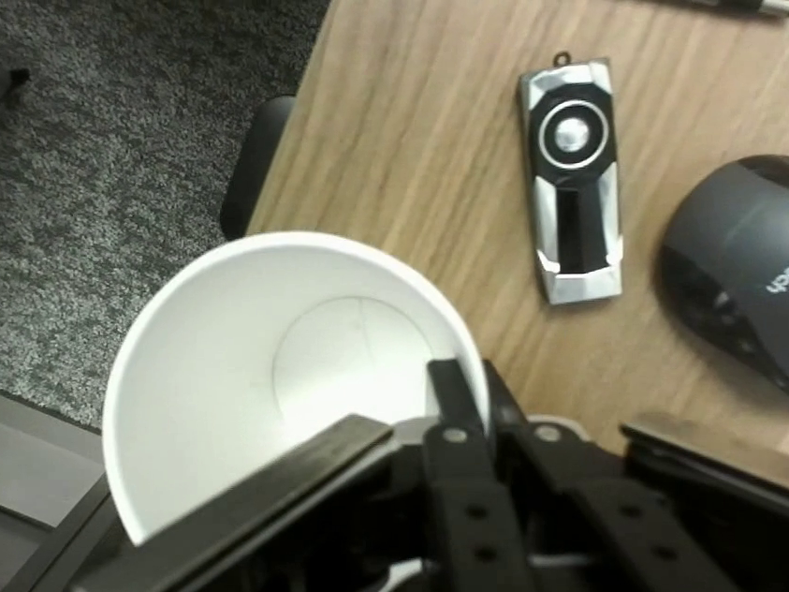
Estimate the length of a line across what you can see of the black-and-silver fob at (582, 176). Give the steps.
True size ≈ 2.8 cm
Endpoints: (530, 182), (617, 173)
Size in pixels = sqrt((617 - 530)^2 + (182 - 173)^2) = 87 px
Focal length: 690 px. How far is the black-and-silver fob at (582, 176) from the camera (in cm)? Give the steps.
Depth = focal length * true size / size in pixels = 690 * 2.8 / 87 = 22.2 cm
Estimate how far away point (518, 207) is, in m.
0.253
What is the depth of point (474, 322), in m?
0.269
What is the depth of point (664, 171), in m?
0.242
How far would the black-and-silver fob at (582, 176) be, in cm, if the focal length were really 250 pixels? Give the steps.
Depth = focal length * true size / size in pixels = 250 * 2.8 / 87 = 8.0 cm
